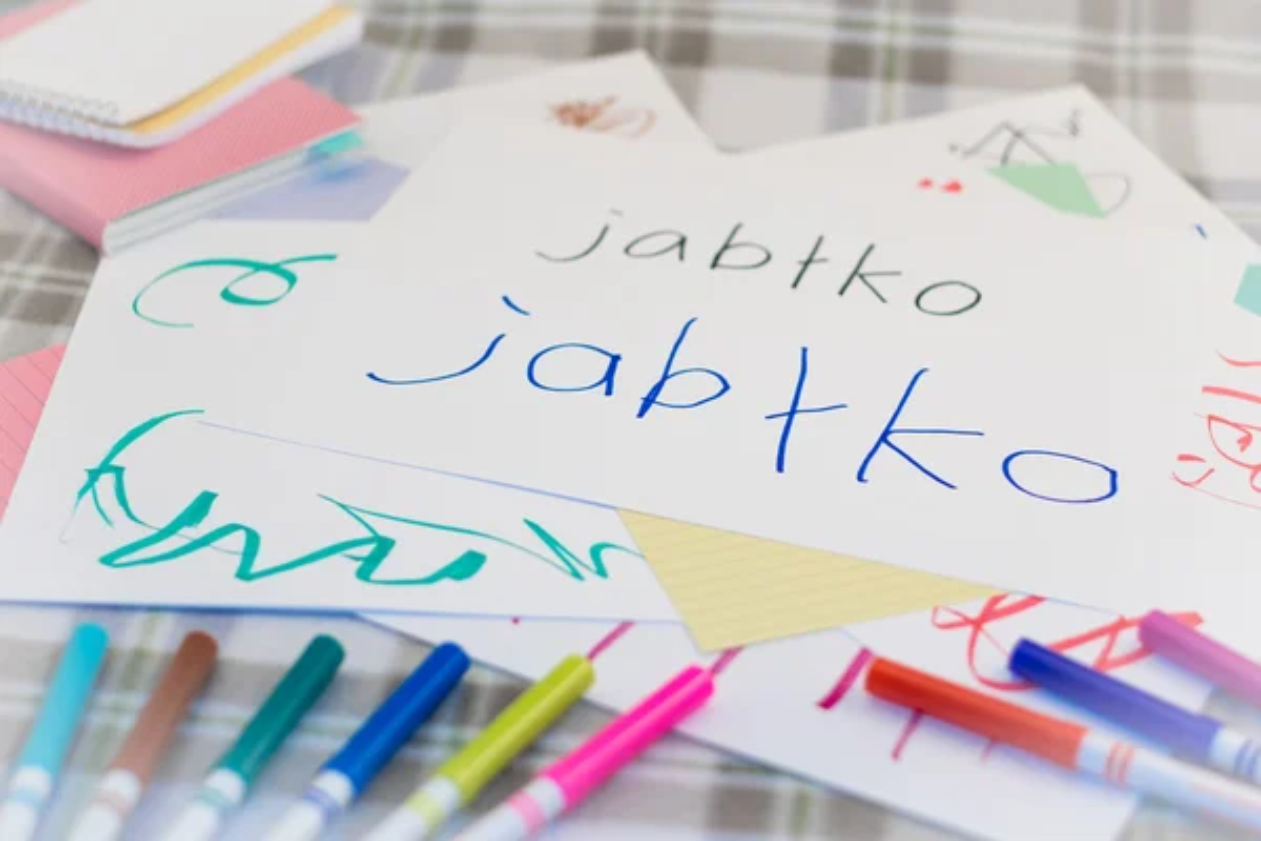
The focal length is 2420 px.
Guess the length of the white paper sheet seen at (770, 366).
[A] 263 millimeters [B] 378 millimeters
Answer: A
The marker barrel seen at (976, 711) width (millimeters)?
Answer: 10 millimeters
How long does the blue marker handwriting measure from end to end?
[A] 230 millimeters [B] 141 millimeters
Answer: A
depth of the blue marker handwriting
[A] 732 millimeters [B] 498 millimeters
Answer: A
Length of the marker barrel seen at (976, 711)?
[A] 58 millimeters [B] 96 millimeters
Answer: A
